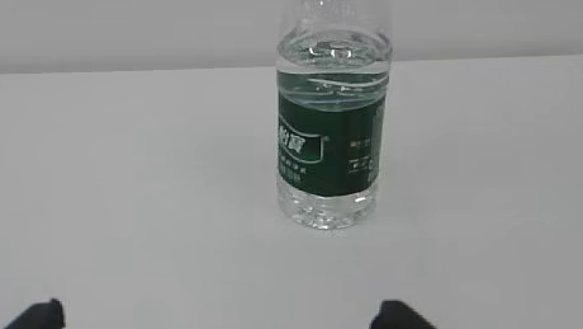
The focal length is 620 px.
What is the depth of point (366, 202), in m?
0.360
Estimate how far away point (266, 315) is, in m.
0.311
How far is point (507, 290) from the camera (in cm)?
31.3
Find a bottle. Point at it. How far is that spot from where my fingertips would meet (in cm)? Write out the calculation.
Where the fingertips would meet: at (211, 325), depth ≈ 12.1 cm
Bottle: at (333, 64), depth ≈ 31.0 cm
Forward = object depth - fingertip depth = 31.0 - 12.1 = 18.9 cm
Right of the fingertips ≈ 5.9 cm
Down from the fingertips ≈ -9.1 cm
Straight-line distance = sqrt(forward^2 + right^2 + down^2) = sqrt(18.9^2 + 5.9^2 + (-9.1)^2) = 21.8 cm
